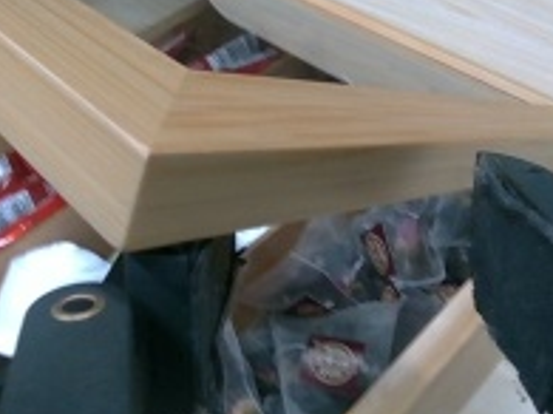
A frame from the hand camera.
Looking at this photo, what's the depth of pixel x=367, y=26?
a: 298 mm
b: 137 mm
a
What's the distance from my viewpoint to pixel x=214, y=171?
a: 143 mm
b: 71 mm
b
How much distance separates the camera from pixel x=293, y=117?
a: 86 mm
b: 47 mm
a
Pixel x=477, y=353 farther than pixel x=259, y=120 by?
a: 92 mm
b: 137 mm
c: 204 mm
b
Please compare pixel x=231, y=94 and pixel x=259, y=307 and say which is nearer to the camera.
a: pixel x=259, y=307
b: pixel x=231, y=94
b
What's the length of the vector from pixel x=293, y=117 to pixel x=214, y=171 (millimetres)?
20 mm
